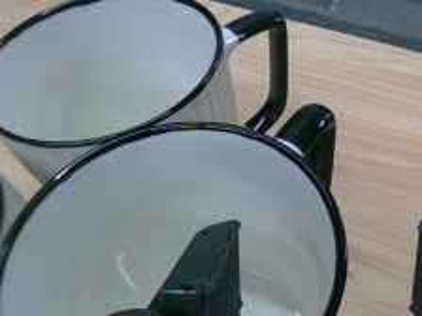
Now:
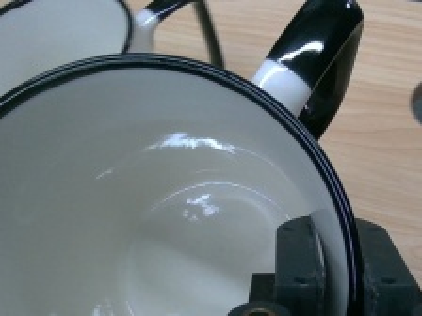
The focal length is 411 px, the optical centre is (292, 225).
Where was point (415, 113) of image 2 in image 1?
out of view
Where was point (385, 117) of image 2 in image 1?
out of view
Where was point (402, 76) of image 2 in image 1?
out of view
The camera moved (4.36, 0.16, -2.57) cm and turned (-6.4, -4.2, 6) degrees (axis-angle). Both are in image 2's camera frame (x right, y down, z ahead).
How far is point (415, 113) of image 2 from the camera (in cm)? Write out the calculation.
Same point in image 1: out of view, so can't triangulate
Depth ≈ 24.9 cm
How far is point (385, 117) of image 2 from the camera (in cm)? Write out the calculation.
Same point in image 1: out of view, so can't triangulate
Depth ≈ 24.8 cm
